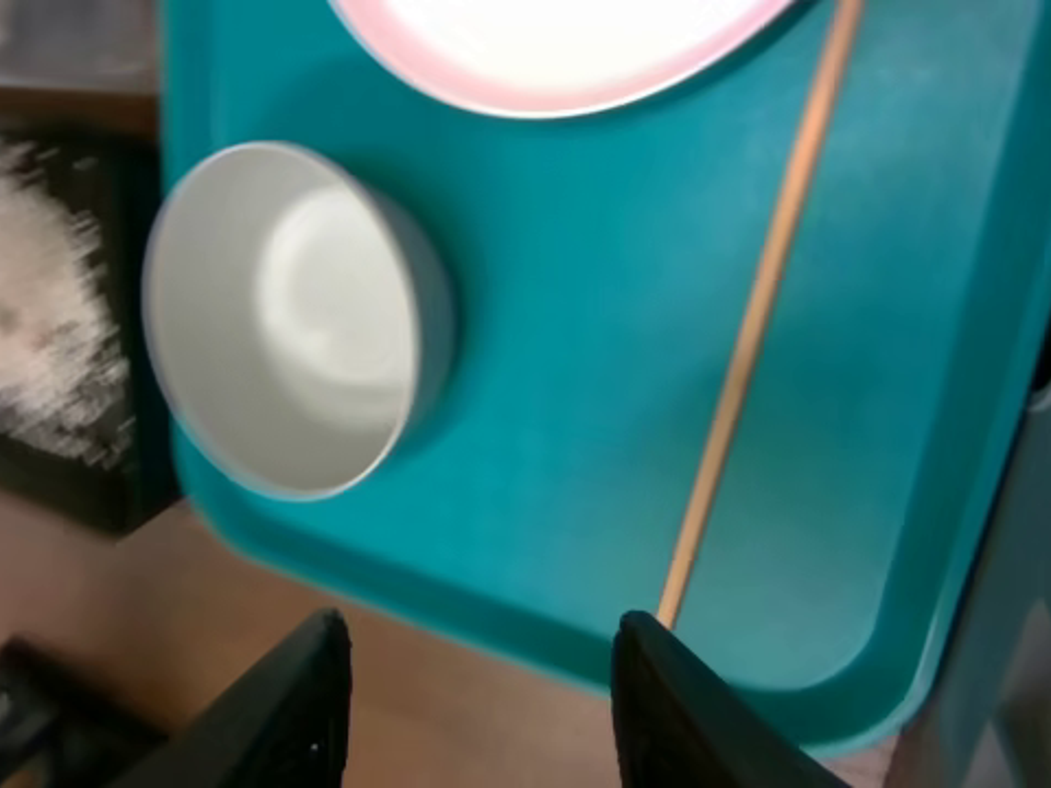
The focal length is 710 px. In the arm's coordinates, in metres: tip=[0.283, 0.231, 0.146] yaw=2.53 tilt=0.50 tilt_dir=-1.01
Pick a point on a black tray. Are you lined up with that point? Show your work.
Black tray: pixel (112, 500)
Going straight down, the gripper lands at: (692, 401)
Error right in the picture ≈ -0.276 m
Error up in the picture ≈ -0.084 m
Picture right, in the arm's axes = (cos(yaw), sin(yaw)) = (cos(2.53), sin(2.53)) = (-0.819, 0.574)
Picture up, in the arm's axes = (-sin(yaw), cos(yaw)) = (-0.574, -0.819)
Move = error right × picture right + error up × picture up = -0.276 × (-0.819, 0.574) + (-0.084) × (-0.574, -0.819) = (0.274, -0.090) m
Target = tip + move = (0.283, 0.231) + (0.274, -0.090) = (0.557, 0.141) m
Distance to move = √(0.274² + (-0.090)²) = 0.288 m
Lined up (within 0.02 m)? 0.288 ≥ 0.02, so no
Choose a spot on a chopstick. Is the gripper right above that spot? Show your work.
Chopstick: pixel (802, 163)
Going straight down, the gripper lands at: (692, 401)
Error right in the picture ≈ 0.025 m
Error up in the picture ≈ 0.072 m
Picture right, in the arm's axes = (cos(yaw), sin(yaw)) = (cos(2.53), sin(2.53)) = (-0.819, 0.574)
Picture up, in the arm's axes = (-sin(yaw), cos(yaw)) = (-0.574, -0.819)
Move = error right × picture right + error up × picture up = 0.025 × (-0.819, 0.574) + 0.072 × (-0.574, -0.819) = (-0.062, -0.045) m
Target = tip + move = (0.283, 0.231) + (-0.062, -0.045) = (0.221, 0.186) m
Distance to move = √((-0.062)² + (-0.045)²) = 0.077 m
Lined up (within 0.02 m)? 0.077 ≥ 0.02, so no
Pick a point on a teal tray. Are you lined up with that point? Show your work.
Teal tray: pixel (594, 215)
Going straight down, the gripper lands at: (692, 401)
Error right in the picture ≈ -0.035 m
Error up in the picture ≈ 0.057 m
Picture right, in the arm's axes = (cos(yaw), sin(yaw)) = (cos(2.53), sin(2.53)) = (-0.819, 0.574)
Picture up, in the arm's axes = (-sin(yaw), cos(yaw)) = (-0.574, -0.819)
Move = error right × picture right + error up × picture up = -0.035 × (-0.819, 0.574) + 0.057 × (-0.574, -0.819) = (-0.004, -0.067) m
Target = tip + move = (0.283, 0.231) + (-0.004, -0.067) = (0.279, 0.164) m
Distance to move = √((-0.004)² + (-0.067)²) = 0.067 m
Lined up (within 0.02 m)? 0.067 ≥ 0.02, so no
